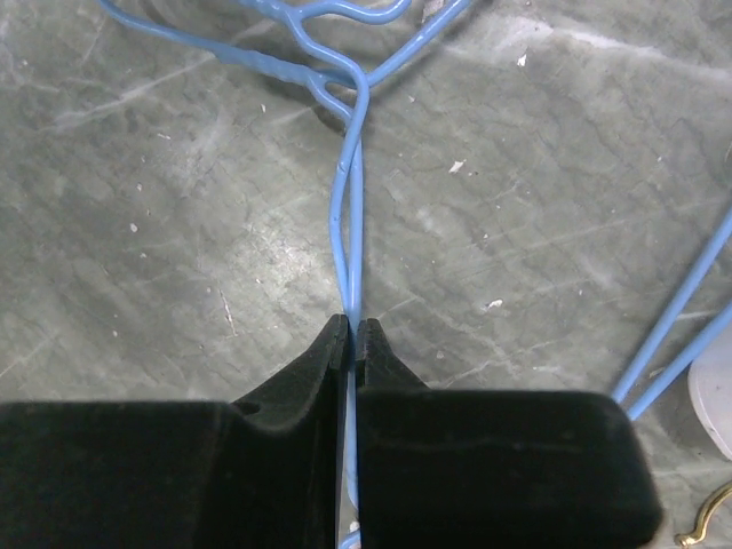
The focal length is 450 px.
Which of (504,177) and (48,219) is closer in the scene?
(504,177)

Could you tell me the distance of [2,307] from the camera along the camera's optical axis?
18.7 centimetres

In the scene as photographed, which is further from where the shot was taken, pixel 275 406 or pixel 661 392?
pixel 661 392

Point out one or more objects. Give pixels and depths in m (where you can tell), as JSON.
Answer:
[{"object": "light-blue wire hanger", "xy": [347, 206]}, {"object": "worktop", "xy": [549, 173], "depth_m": 0.140}]

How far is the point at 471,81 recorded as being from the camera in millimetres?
139

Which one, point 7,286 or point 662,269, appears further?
point 7,286

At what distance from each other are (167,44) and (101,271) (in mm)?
89

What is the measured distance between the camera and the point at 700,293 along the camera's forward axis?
0.14 metres

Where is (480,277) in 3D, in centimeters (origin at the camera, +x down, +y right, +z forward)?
(0.2, 3.5, 15.0)

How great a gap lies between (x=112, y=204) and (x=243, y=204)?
0.05 meters

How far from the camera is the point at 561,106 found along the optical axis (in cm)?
13.6

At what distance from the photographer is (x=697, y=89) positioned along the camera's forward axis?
129mm

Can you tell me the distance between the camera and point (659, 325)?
0.467 feet

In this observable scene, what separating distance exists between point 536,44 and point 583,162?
0.04 meters

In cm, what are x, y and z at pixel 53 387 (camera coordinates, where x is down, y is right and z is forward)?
(4.9, -13.7, 19.0)

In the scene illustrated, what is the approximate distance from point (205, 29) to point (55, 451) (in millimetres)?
156

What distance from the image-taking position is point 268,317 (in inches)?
6.54

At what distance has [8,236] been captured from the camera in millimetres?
180
